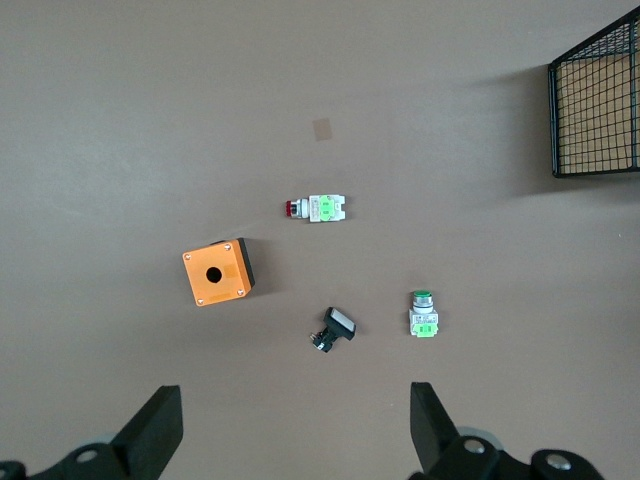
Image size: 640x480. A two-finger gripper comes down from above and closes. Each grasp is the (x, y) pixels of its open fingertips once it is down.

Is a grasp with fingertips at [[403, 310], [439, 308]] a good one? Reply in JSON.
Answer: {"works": true}

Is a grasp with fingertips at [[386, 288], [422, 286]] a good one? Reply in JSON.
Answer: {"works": false, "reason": "finger_hits_object"}

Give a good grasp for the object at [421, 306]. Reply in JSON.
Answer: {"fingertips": [[402, 311], [440, 311]]}

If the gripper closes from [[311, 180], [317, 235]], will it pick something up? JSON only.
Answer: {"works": true}

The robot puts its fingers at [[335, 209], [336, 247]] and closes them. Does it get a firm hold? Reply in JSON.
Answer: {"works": false, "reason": "finger_hits_object"}

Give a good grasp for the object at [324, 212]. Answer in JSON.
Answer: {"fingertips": [[313, 188], [317, 227]]}

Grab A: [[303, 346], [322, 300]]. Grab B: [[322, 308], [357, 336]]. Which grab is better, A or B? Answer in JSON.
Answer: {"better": "B", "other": "slips"}

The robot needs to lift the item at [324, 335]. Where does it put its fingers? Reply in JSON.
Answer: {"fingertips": [[317, 310], [357, 339]]}

